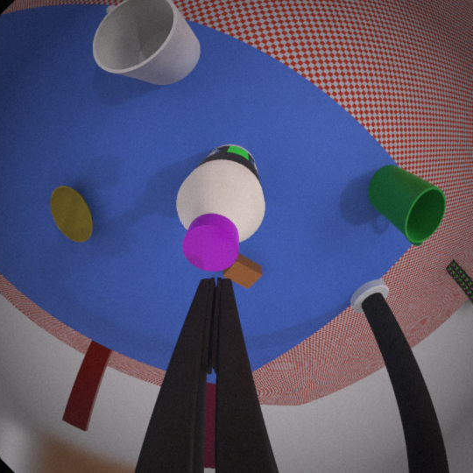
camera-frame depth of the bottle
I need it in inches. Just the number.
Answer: 4.8
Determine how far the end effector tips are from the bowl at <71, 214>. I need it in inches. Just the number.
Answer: 13.9
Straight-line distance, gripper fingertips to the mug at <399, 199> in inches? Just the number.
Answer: 9.1
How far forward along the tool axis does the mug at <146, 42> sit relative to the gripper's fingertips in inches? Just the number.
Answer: 7.7
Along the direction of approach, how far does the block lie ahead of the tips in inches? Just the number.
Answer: 6.6
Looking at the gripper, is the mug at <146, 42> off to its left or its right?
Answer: left
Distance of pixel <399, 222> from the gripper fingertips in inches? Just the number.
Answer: 9.0
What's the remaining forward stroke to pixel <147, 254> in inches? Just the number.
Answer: 7.7
